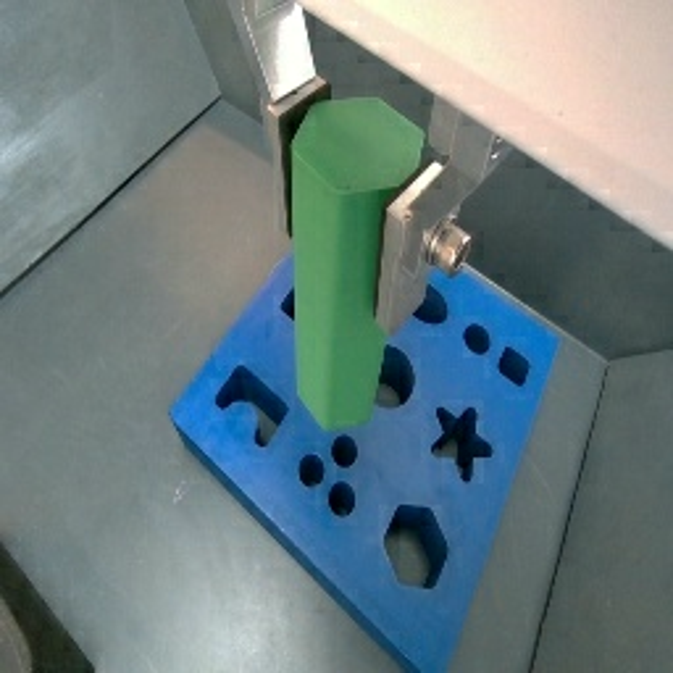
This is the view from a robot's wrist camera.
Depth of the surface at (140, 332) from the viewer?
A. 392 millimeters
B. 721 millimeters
A

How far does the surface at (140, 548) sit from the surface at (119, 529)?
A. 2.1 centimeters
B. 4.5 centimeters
A

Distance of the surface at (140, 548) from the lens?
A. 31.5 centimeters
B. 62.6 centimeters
A

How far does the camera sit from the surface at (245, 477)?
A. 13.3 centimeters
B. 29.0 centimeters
B

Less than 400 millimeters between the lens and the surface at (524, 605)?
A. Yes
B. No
A

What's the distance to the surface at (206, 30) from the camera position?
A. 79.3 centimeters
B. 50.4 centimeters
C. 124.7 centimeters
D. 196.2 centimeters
B

